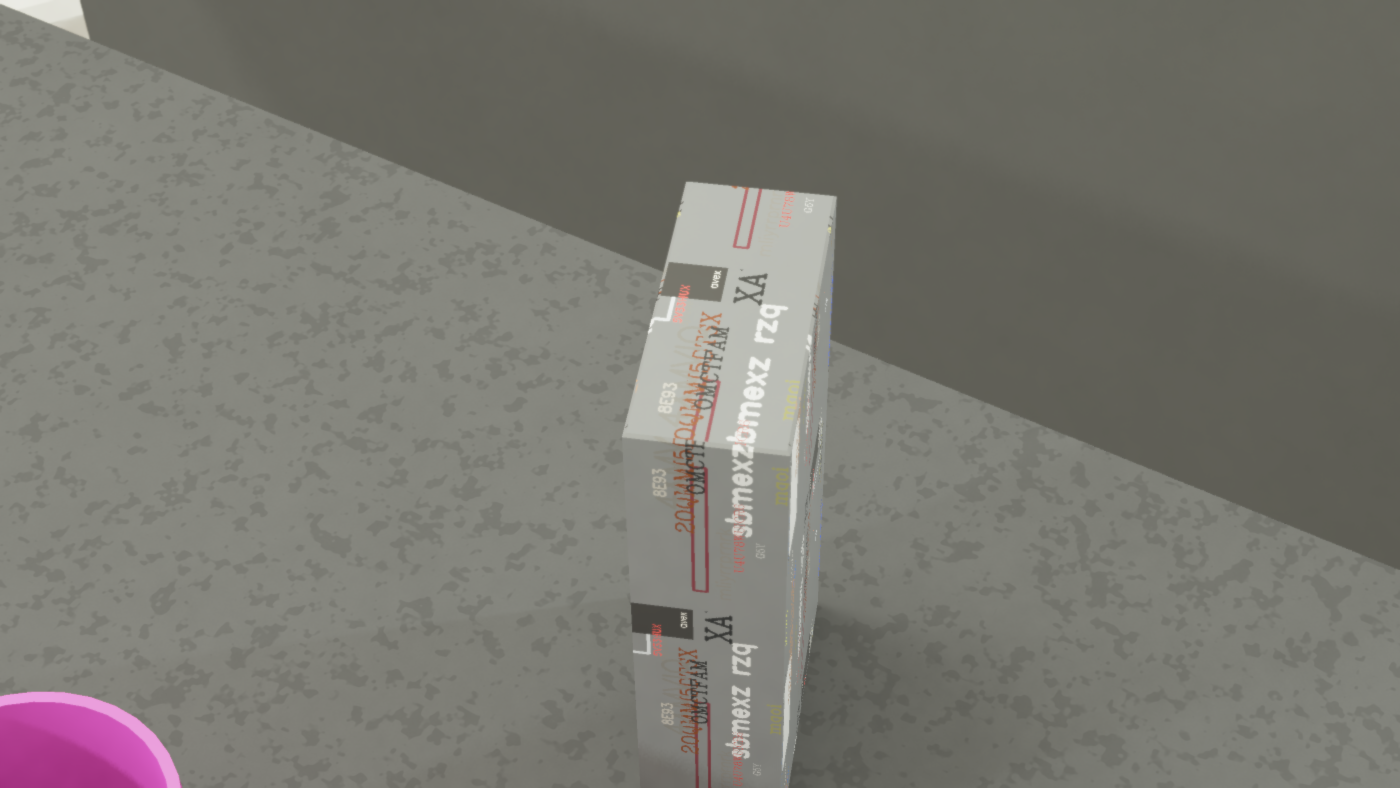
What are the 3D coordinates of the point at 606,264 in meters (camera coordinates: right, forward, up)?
(-0.033, 0.785, 0.046)

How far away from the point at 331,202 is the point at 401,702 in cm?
23.0

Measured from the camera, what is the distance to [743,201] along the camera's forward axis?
556 mm

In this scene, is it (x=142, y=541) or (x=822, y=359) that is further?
(x=142, y=541)

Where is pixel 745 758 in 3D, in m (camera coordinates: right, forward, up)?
(0.012, 0.586, -0.097)

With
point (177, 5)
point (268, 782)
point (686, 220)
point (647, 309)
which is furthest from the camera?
point (177, 5)

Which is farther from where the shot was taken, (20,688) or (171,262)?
(171,262)

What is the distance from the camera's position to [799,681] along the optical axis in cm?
62.8

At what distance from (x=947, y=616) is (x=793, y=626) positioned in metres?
0.11

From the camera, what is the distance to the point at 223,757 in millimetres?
641

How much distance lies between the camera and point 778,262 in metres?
0.54

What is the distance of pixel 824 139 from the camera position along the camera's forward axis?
3.505 feet

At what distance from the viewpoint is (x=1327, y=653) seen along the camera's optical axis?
66.3 centimetres

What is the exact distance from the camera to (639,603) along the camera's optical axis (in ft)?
1.79

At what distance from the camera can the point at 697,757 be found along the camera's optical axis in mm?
590

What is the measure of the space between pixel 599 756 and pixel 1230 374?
490 mm

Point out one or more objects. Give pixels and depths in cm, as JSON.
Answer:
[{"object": "box", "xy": [729, 486], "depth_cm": 50.8}]

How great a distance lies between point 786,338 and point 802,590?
99 millimetres
